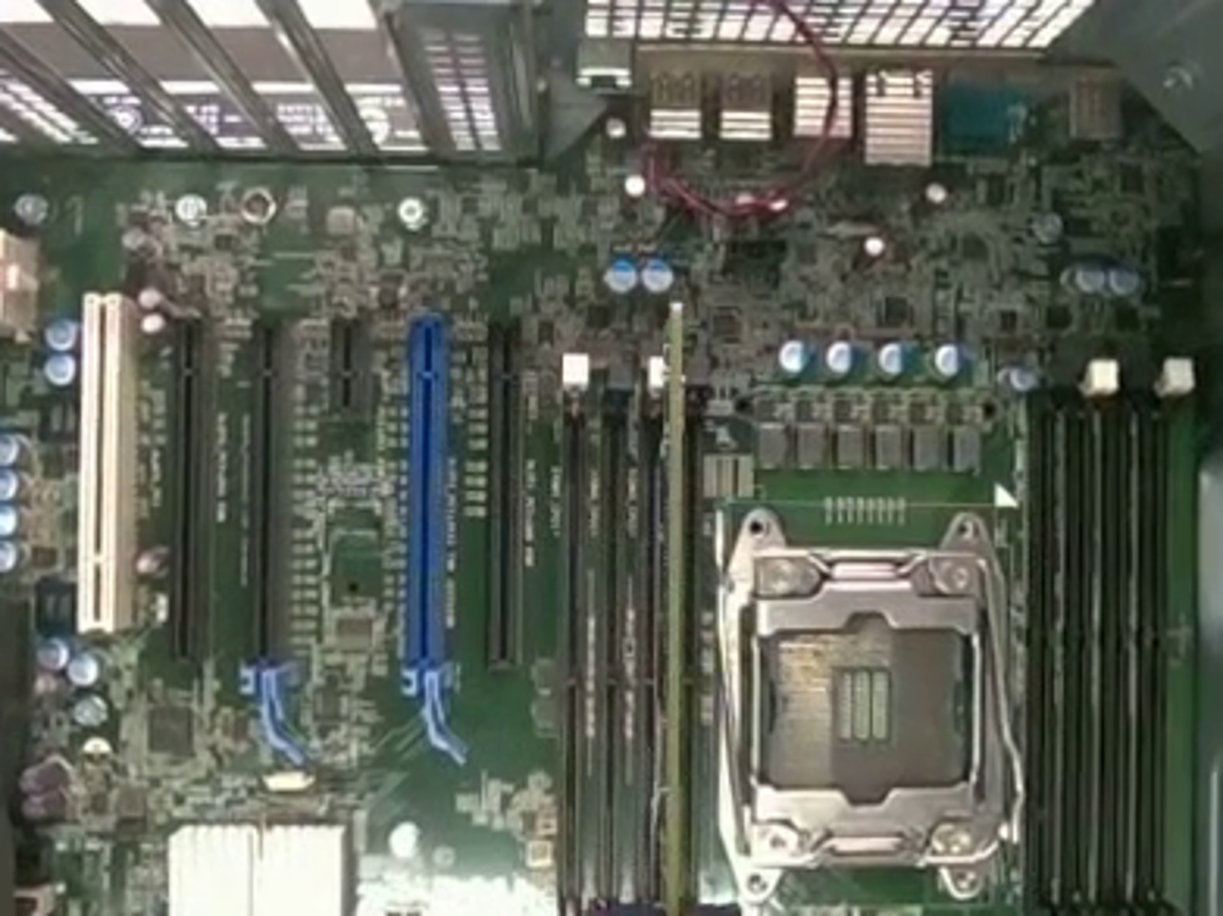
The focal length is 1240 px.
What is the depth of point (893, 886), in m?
0.329
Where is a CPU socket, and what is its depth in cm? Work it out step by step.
Pixel: (867, 739)
Edge pixels: (869, 551), (869, 864)
Span in pixels = 864 - 551 = 313 px
Actual span ~ 8.3 cm
Depth = focal length * actual span / span in pixels = 1240 * 8.3 / 313 = 32.9 cm
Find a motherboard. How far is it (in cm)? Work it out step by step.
Pixel: (345, 442)
Edge pixels: (41, 666), (1190, 589)
Span in pixels = sqrt((1190 - 41)**2 + (666 - 589)**2) = 1152 px
Actual span ~ 30.5 cm
Depth = focal length * actual span / span in pixels = 1240 * 30.5 / 1152 = 32.8 cm
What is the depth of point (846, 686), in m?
0.327
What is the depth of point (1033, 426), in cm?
33.1
